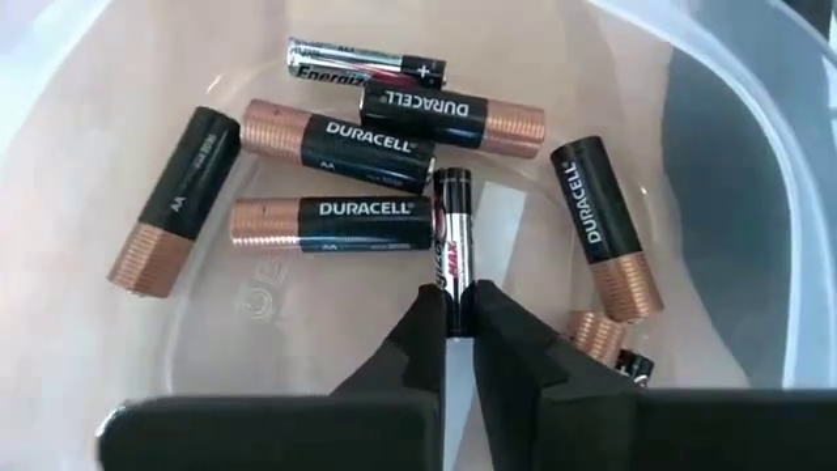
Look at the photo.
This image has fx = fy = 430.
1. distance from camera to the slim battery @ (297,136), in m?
about 0.10 metres
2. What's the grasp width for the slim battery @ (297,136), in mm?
about 13 millimetres
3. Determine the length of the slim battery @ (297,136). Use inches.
about 2 inches
